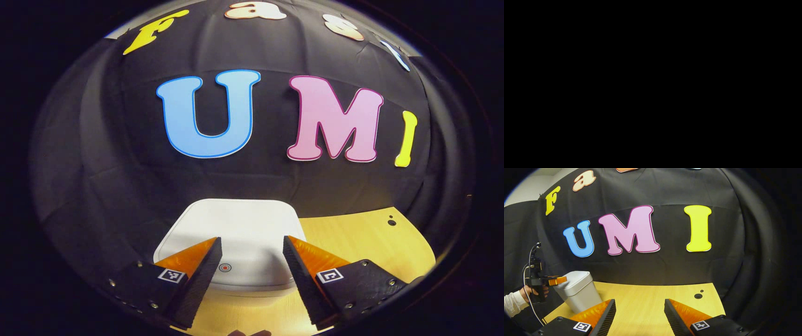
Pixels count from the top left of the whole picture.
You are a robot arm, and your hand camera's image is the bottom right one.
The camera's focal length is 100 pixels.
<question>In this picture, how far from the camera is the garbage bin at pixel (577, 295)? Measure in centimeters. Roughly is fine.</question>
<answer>38cm</answer>
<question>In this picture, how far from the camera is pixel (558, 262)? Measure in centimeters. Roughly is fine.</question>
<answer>62cm</answer>
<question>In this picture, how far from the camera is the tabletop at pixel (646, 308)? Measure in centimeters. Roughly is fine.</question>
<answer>48cm</answer>
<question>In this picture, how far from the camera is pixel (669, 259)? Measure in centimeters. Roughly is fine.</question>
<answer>59cm</answer>
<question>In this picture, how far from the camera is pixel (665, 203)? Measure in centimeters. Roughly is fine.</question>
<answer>48cm</answer>
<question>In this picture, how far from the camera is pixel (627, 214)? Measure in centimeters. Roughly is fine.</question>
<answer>52cm</answer>
